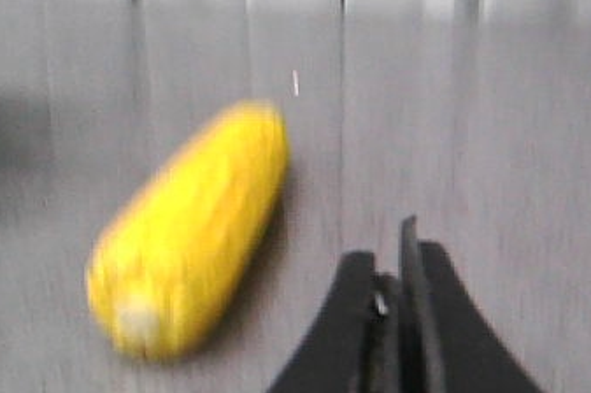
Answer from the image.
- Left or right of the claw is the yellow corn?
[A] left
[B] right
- A
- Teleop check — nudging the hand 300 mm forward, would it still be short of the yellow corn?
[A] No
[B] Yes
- A
